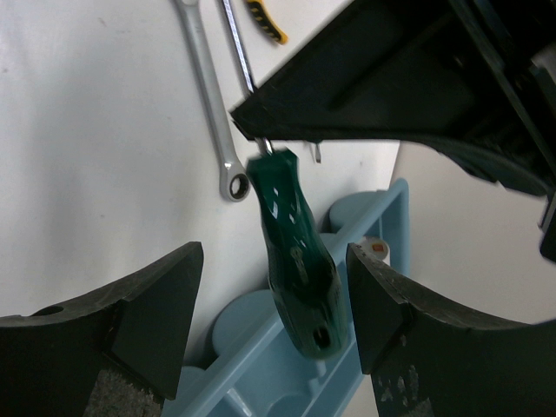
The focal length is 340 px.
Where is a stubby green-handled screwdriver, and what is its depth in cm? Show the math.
Location: (304, 280)
Endpoints: (268, 256), (319, 238)
Size in the image = √((319 − 268)² + (256 − 238)²) = 54 px
Real size ≈ 2.3 cm
Depth = focal length × real size / size in the image = 340 × 2.3 / 54 = 14.5 cm
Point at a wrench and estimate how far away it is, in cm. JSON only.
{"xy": [234, 182], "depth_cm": 37.3}
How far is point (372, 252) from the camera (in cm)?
59.9
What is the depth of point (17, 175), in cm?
22.8
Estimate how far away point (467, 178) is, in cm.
62.9
